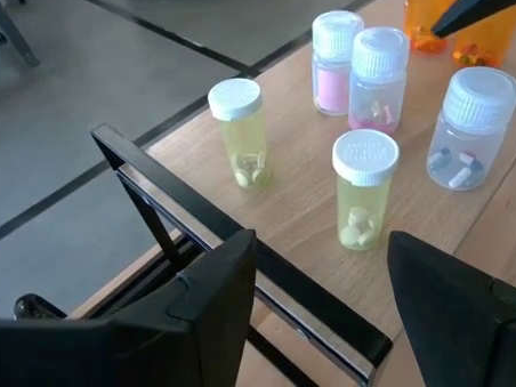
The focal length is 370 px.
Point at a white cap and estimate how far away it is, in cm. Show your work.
Position in the image: (365, 152)
Edge pixels: (332, 158), (397, 158)
Size in pixels = 397 - 332 = 65 px
Actual size ≈ 2.6 cm
Depth = focal length · actual size / size in pixels = 370 · 2.6 / 65 = 14.8 cm
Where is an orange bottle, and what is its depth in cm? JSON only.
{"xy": [432, 5], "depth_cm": 27.9}
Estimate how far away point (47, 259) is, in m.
1.409
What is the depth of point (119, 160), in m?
0.228
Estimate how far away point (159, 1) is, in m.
3.007
